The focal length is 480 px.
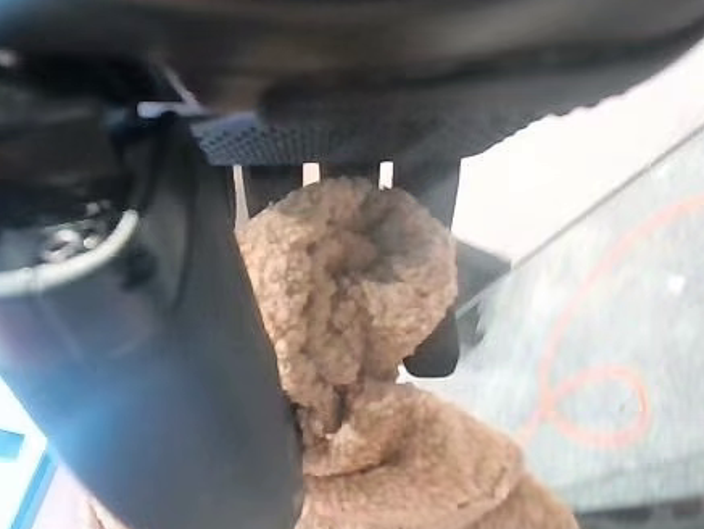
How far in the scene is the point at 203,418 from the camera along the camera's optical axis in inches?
2.78

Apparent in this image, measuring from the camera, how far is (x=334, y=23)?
0.157 ft

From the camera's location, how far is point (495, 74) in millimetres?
55

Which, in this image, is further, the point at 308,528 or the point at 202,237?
the point at 308,528

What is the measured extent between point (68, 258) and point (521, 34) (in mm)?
52

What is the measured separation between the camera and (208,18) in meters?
0.046

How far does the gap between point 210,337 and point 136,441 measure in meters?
0.020

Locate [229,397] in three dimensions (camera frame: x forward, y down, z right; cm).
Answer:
(7.2, 2.1, -1.9)

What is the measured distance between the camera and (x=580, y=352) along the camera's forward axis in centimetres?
34.5

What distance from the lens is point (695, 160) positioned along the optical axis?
1.036 ft

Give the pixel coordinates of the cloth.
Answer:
(360,381)

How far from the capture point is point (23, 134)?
0.167 feet

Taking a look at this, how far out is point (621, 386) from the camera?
309 millimetres

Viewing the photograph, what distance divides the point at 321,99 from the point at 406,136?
0.050ft

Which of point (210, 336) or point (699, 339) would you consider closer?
point (210, 336)

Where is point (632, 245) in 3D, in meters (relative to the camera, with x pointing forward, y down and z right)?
(0.335, -0.011, 0.180)

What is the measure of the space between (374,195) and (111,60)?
50 millimetres

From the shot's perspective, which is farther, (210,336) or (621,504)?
(621,504)
